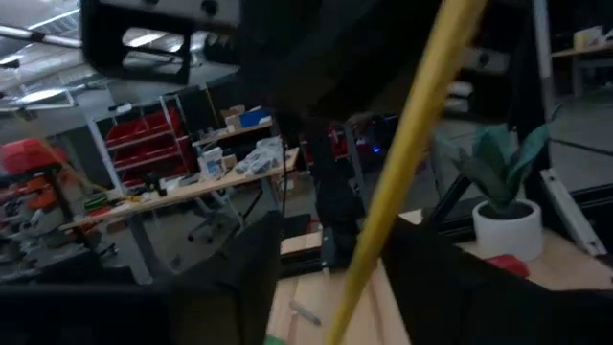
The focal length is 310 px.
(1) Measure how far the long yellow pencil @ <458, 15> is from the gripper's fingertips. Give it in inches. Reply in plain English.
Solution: 2.9 in away.
